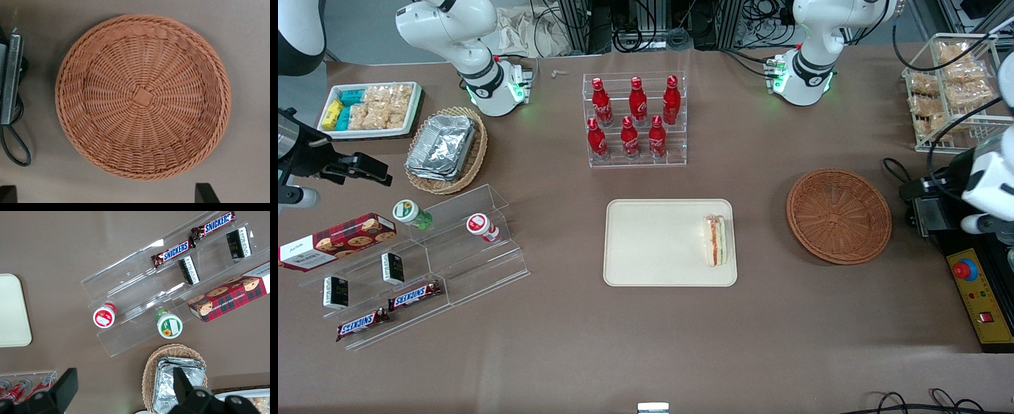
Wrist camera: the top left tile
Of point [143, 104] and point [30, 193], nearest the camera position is point [143, 104].
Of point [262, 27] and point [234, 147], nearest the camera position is point [262, 27].
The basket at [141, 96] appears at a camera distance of 55.0 centimetres.
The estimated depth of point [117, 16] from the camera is 51.7 centimetres.
